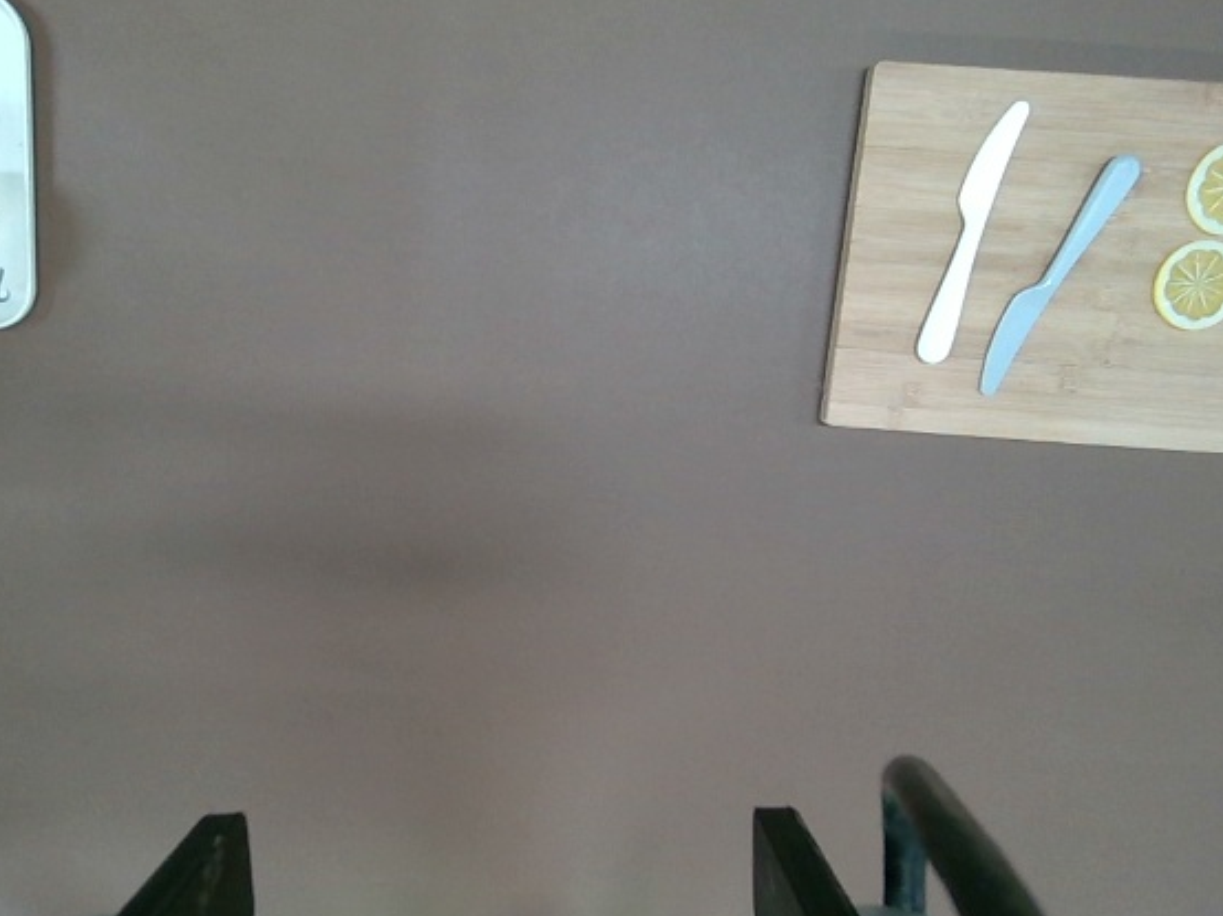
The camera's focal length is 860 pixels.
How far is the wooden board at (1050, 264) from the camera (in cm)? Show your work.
Physical span ≈ 23.8 cm
Endpoints: (1039, 438), (1063, 76)
Span in the image = √((1063 - 1039)² + (438 - 76)²) = 363 px
Distance from the camera = focal length × physical span / span in the image = 860 × 23.8 / 363 = 56.4 cm
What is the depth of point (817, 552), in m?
0.638
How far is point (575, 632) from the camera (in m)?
0.655
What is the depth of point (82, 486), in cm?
63.3
